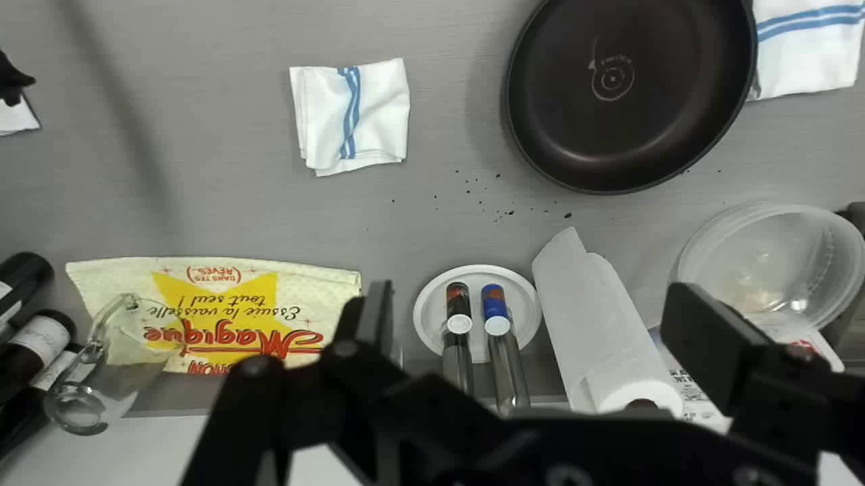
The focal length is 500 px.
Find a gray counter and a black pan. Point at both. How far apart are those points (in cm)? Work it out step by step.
Gray counter: pixel (237, 202), depth ≈ 79.7 cm
Black pan: pixel (631, 87), depth ≈ 67.9 cm
Gap in the image plane ≈ 60.5 cm
Depth gap = 79.7 - 67.9 = 11.8 cm
Total distance = sqrt(gap in the image plane^2 + depth gap^2) = sqrt(60.5^2 + 11.8^2) = 61.6 cm
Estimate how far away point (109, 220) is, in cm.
82.3
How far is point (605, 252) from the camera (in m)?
0.82
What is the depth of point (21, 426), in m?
0.84
